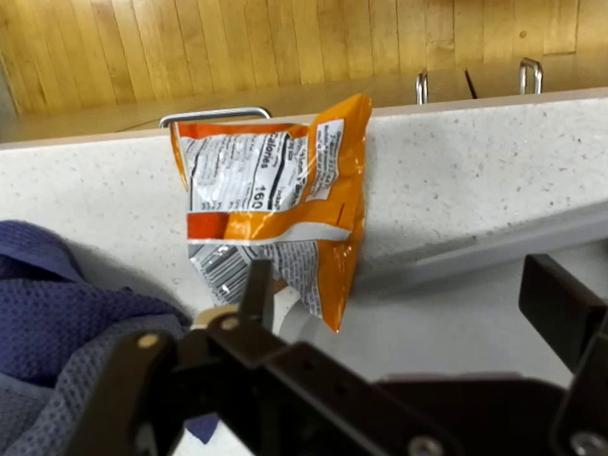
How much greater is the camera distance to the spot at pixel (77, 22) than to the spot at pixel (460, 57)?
approximately 23.6 cm

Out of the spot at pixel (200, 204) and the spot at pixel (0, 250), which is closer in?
the spot at pixel (200, 204)

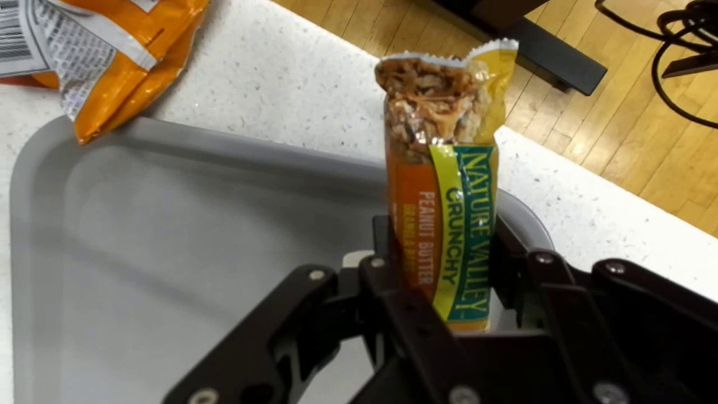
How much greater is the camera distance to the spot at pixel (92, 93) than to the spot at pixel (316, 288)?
approximately 7.7 cm

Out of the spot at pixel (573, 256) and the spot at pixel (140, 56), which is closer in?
the spot at pixel (140, 56)

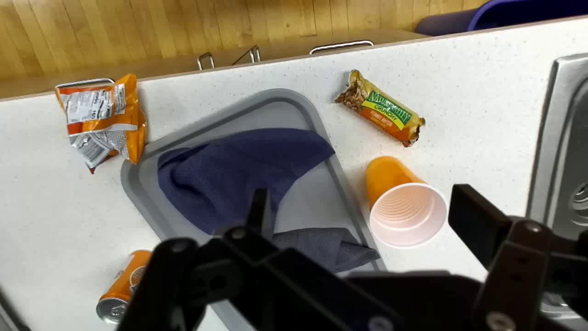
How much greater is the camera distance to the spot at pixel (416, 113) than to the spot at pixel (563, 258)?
approximately 35.7 cm

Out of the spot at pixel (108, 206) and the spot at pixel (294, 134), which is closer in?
the spot at pixel (294, 134)

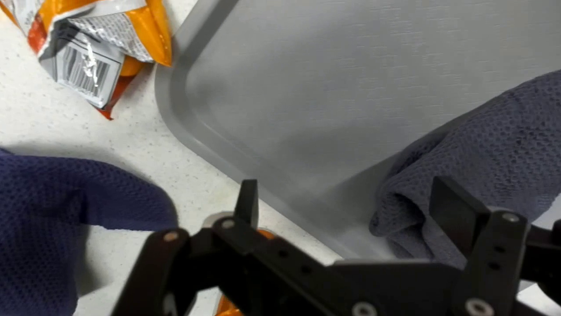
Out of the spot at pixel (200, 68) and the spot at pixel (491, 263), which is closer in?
the spot at pixel (491, 263)

